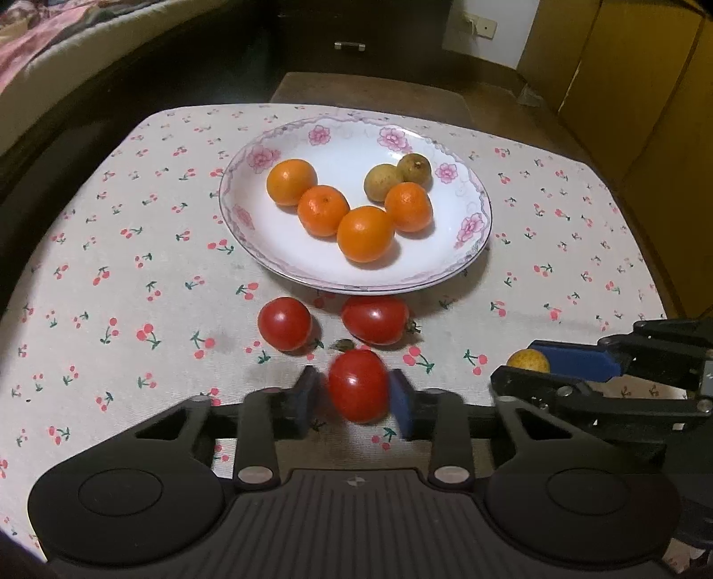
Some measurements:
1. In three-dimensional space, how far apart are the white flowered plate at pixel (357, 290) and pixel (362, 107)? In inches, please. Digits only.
12.4
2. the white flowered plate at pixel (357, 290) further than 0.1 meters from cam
yes
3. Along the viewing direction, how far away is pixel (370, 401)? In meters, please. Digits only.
0.138
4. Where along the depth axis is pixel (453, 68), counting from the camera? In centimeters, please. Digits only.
112.8
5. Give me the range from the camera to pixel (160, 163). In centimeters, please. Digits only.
25.7
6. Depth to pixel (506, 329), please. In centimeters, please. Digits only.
20.2
